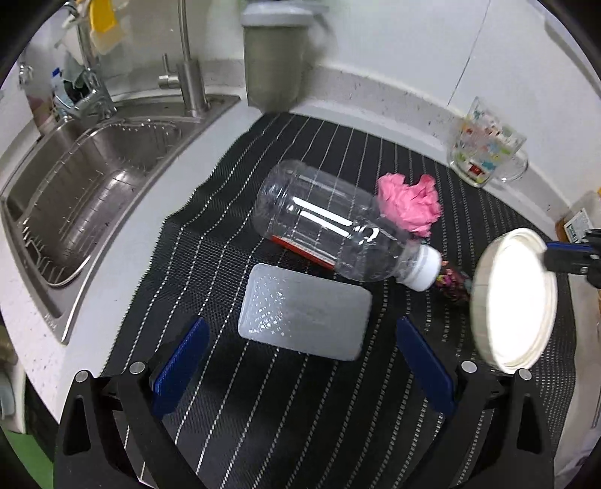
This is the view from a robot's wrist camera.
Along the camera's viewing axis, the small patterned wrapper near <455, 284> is 153 mm out.
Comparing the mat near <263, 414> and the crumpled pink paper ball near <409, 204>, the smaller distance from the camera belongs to the mat.
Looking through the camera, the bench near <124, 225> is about 176 mm away.
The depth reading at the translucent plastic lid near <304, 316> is 115 mm.
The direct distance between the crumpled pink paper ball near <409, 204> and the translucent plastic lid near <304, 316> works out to 127 mm.
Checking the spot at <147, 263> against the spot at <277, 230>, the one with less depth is the spot at <277, 230>.
